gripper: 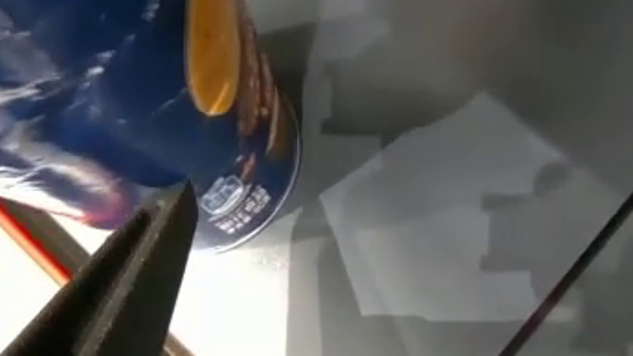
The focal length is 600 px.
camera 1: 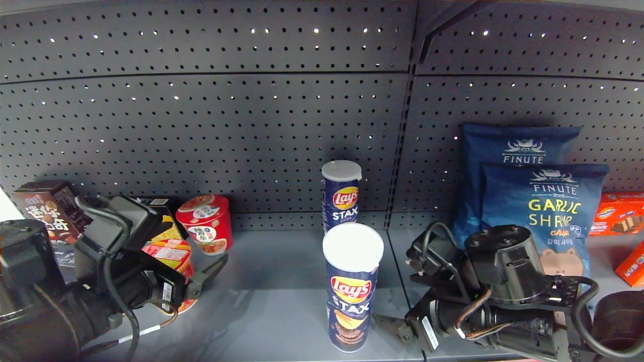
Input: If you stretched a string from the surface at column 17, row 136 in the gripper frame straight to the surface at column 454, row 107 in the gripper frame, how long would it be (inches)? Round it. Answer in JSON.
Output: {"estimate_in": 6}
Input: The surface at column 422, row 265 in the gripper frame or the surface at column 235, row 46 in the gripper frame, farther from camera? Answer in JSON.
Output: {"estimate": "surface at column 422, row 265 in the gripper frame"}
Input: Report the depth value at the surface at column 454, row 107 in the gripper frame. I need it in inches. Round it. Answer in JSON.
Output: {"estimate_in": 8}
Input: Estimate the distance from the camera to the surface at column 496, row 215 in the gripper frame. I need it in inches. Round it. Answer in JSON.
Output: {"estimate_in": 7}
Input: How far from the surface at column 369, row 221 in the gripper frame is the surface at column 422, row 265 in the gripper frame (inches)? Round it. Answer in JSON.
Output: {"estimate_in": 1}
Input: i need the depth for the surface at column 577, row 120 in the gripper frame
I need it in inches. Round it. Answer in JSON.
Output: {"estimate_in": 8}
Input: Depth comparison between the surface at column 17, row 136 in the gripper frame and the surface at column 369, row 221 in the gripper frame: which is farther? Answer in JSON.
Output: {"estimate": "surface at column 369, row 221 in the gripper frame"}
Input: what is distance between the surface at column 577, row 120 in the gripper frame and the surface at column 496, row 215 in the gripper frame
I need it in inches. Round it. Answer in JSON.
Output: {"estimate_in": 2}
